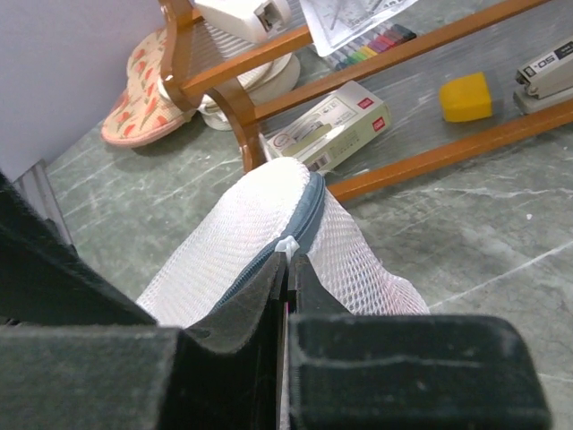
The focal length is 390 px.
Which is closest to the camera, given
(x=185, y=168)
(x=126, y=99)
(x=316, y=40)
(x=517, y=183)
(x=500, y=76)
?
(x=316, y=40)

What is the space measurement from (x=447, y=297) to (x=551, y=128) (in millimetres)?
171

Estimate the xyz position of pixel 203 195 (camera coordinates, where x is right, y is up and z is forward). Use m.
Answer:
(-0.101, 0.024, 0.483)

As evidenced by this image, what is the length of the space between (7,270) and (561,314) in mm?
310

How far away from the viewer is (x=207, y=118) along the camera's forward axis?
549 millimetres

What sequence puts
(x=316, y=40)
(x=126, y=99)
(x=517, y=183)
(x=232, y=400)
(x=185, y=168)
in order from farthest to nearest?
(x=126, y=99) → (x=185, y=168) → (x=517, y=183) → (x=316, y=40) → (x=232, y=400)

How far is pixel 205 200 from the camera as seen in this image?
1.568 feet

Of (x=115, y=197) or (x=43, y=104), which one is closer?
(x=115, y=197)

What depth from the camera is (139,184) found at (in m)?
0.56

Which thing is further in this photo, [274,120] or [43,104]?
[43,104]

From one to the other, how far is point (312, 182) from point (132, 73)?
22.64 inches

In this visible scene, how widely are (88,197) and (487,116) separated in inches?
21.41

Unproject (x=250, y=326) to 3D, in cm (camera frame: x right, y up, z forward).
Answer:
(-0.7, -2.3, 7.9)

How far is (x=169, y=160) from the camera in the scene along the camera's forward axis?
55.6 cm

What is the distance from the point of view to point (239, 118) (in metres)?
0.42

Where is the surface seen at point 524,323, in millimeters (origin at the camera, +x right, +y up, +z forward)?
(166, -76, 262)

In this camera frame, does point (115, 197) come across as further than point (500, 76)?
Yes

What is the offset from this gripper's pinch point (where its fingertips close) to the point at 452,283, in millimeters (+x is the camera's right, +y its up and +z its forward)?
(128, -36, 148)

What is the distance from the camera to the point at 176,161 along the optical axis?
546mm

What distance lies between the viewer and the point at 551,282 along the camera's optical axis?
0.27 metres

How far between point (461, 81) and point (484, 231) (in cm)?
14.7

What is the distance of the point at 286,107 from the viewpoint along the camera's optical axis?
477mm

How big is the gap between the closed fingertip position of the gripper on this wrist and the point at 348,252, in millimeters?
43

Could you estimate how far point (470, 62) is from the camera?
1.346 ft

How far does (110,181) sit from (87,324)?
483 mm

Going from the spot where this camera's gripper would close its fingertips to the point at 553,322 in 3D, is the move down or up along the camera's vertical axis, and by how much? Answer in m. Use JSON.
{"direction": "down", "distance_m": 0.055}

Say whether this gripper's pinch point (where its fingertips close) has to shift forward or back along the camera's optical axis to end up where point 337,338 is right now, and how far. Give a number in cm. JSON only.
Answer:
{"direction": "back", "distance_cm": 11.6}
